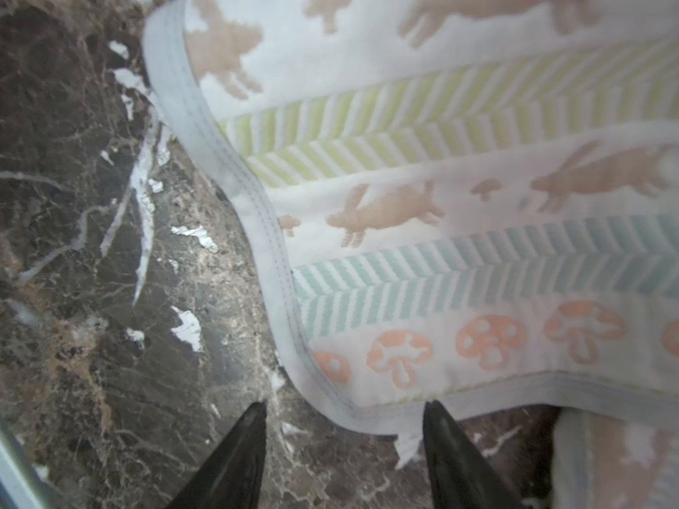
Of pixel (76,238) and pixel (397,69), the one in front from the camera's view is pixel (397,69).
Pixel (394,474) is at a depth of 0.13 metres.
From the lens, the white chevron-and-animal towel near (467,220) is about 0.12 metres away.
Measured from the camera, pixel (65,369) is 0.13 metres away.
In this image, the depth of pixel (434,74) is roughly 0.10 metres.
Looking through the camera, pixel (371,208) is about 0.12 metres away.
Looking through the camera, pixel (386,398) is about 0.13 metres away.
